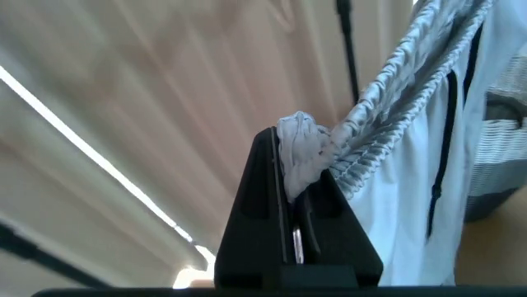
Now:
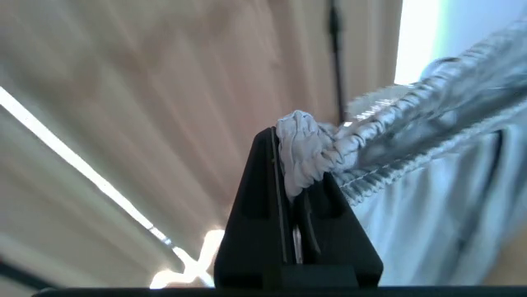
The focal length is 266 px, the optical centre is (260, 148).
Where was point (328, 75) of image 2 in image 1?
[340, 64]
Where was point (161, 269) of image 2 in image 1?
[184, 267]
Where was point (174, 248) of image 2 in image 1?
[197, 246]
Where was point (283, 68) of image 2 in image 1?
[294, 59]
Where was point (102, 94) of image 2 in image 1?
[120, 93]
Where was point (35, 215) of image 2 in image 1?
[64, 214]
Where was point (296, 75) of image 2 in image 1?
[307, 66]
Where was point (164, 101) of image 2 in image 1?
[179, 98]
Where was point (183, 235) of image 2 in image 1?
[204, 232]
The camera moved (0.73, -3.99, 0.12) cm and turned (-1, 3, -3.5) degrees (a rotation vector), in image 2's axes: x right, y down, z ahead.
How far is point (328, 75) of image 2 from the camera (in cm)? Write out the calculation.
In image 1: (340, 64)
Lens distortion: small
With the camera's turn undone = (340, 64) rotated by (1, -3, 3.5) degrees = (330, 65)
Disparity in y = 65 - 75 = -10 px
Pixels from centre = 65 - 148 = -83 px
Depth = (focal length * move down - pixels from centre * move ahead) / disparity = (266 * (-3.99) - (-83) * 0.12) / (-10) = (-1061.34 - (-9.96)) / (-10) = -1051.38 / (-10) = 105.1 cm
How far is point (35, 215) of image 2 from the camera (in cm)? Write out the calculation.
In image 1: (64, 214)
Lens distortion: small
With the camera's turn undone = (64, 214) rotated by (1, -3, 3.5) degrees = (39, 199)
Disparity in y = 199 - 215 = -16 px
Pixels from centre = 199 - 148 = 51 px
Depth = (focal length * move down - pixels from centre * move ahead) / disparity = (266 * (-3.99) - 51 * 0.12) / (-16) = (-1061.34 - 6.12) / (-16) = -1067.46 / (-16) = 66.7 cm
